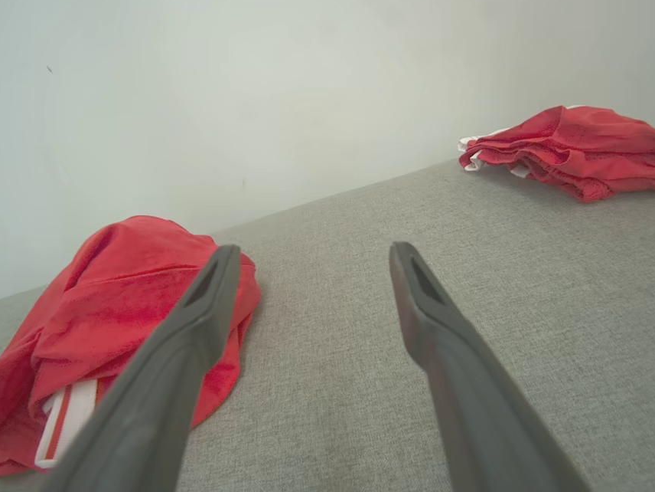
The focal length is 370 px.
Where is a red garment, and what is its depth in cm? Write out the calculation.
Location: (591, 152)
Endpoints: (605, 198), (629, 118)
Apparent size = sqrt((629 - 605)^2 + (198 - 118)^2) = 84 px
True size: about 5.9 cm
Depth = focal length * true size / apparent size = 370 * 5.9 / 84 = 26.0 cm
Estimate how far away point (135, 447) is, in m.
0.057
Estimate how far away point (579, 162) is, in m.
0.257
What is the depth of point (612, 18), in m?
0.501
